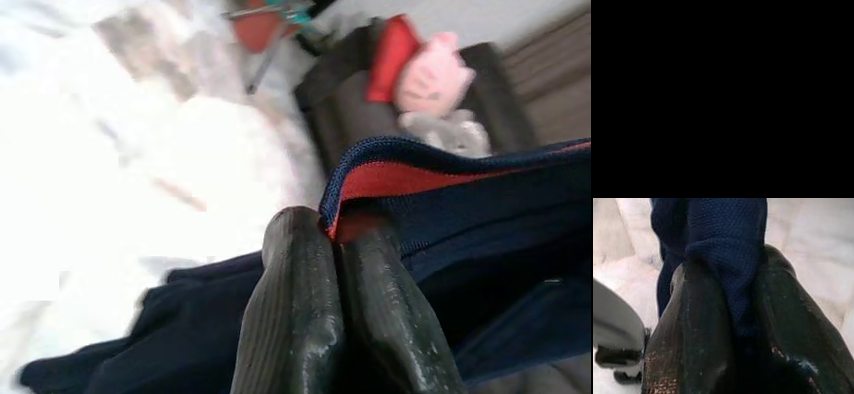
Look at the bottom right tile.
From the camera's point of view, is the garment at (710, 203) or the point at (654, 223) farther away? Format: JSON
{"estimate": "point at (654, 223)"}
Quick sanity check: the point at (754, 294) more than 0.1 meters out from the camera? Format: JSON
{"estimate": false}
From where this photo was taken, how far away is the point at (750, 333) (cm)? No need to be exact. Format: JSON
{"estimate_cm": 7}
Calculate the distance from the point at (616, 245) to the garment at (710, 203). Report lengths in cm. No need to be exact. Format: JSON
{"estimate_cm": 100}
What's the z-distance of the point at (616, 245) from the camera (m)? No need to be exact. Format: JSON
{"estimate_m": 1.01}
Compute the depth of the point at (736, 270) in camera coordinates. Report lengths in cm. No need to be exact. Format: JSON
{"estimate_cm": 7}
